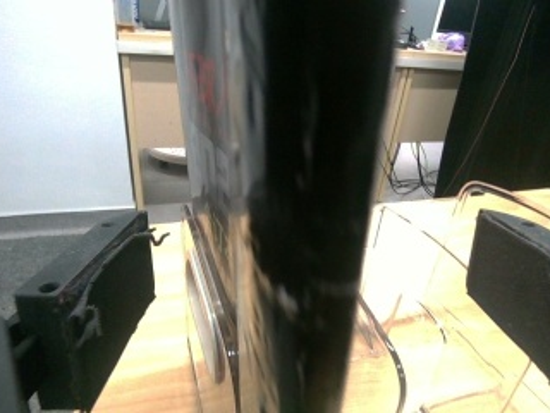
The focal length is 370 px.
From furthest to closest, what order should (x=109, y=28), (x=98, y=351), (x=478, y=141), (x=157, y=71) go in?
(x=478, y=141) → (x=157, y=71) → (x=109, y=28) → (x=98, y=351)

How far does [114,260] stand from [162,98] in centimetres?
146.2

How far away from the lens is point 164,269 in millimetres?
400

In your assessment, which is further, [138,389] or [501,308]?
[138,389]

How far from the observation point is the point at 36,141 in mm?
1346

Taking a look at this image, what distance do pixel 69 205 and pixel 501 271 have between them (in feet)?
5.462

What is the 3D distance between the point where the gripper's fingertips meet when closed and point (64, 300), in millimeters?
68

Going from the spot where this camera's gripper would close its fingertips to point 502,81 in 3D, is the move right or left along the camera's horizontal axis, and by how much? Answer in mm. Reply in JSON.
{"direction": "right", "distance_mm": 837}

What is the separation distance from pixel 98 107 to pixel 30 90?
21.9 centimetres

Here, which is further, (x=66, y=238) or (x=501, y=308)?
(x=66, y=238)

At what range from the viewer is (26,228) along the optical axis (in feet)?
4.803

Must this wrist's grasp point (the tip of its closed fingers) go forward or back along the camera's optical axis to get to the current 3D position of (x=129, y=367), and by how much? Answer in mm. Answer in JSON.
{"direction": "forward", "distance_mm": 177}

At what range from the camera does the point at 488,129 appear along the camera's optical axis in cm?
148.2

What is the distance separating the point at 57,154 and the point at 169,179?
630 mm

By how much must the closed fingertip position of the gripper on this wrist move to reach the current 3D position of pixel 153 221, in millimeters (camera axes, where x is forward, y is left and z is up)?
(1471, 525, -55)

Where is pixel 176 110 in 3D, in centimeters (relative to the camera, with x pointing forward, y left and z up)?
(145.6, 38.7, 37.4)

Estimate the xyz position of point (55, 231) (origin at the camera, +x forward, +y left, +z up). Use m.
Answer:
(1.491, 0.887, -0.101)

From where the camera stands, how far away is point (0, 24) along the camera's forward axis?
1.149 meters

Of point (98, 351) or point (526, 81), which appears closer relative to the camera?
point (98, 351)

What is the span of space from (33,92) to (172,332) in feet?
4.260

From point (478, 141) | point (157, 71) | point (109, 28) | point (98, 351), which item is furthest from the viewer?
point (478, 141)

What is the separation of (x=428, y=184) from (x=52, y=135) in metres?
1.796

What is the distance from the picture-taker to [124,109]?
1.385 metres

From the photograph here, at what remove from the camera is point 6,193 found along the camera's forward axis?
139.8cm

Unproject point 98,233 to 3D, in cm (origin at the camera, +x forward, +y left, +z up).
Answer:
(8.2, 3.9, -0.6)

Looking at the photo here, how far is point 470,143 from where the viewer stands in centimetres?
153.8

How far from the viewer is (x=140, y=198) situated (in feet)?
5.113
